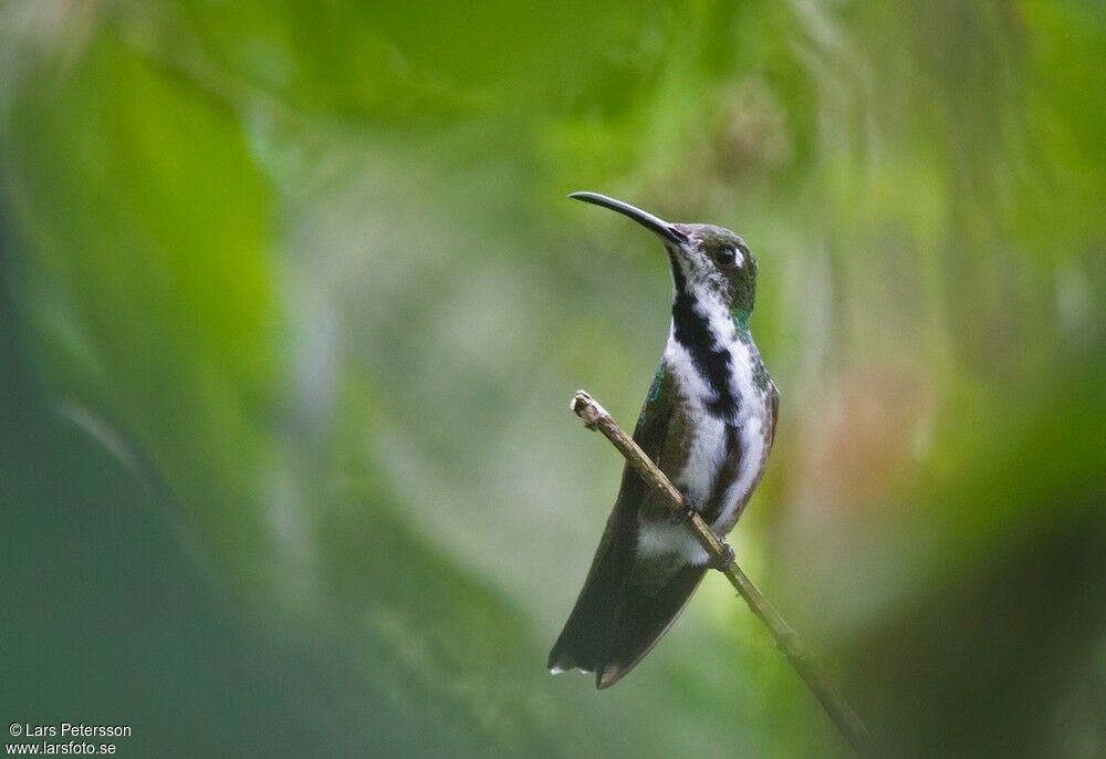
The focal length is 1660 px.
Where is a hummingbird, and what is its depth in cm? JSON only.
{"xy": [685, 445], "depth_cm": 32.1}
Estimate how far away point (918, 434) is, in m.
0.313
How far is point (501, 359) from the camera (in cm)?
36.3
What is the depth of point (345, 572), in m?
0.319
